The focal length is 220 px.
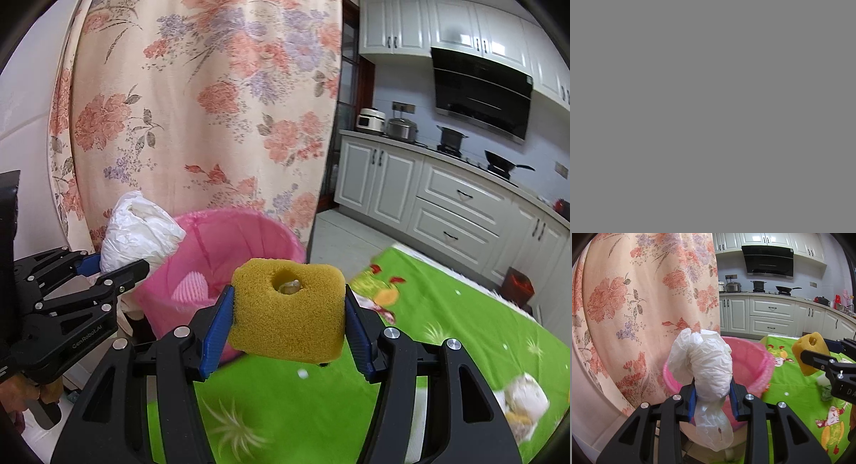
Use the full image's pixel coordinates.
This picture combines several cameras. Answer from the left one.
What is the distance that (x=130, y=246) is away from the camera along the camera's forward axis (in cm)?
14.5

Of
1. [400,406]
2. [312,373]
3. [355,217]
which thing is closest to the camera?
[400,406]

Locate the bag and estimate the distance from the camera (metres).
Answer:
(139, 228), 0.155 metres

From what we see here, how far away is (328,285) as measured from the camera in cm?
10.7

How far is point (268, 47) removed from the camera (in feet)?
1.155

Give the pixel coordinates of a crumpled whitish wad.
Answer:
(524, 400)

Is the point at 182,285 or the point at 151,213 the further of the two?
the point at 182,285

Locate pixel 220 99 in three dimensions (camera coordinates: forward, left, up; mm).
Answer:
(335, 122, 251)

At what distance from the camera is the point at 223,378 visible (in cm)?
19.4

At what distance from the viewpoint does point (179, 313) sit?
0.180m

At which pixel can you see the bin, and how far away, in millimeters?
[232, 250], 408 millimeters

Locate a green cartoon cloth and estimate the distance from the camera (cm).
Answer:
(445,322), 25.3 cm

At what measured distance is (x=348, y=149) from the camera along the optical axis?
5.743 ft

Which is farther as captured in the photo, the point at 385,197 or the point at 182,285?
the point at 385,197

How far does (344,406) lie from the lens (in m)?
0.168

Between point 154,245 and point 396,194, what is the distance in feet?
5.658

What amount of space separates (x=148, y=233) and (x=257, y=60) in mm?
423

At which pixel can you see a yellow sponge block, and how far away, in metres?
(289,314), 0.102 metres

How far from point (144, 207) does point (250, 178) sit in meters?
0.302

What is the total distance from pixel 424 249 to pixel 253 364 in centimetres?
172.1

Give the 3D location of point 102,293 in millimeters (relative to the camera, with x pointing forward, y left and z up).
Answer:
(106, 125, -39)

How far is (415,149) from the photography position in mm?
1300
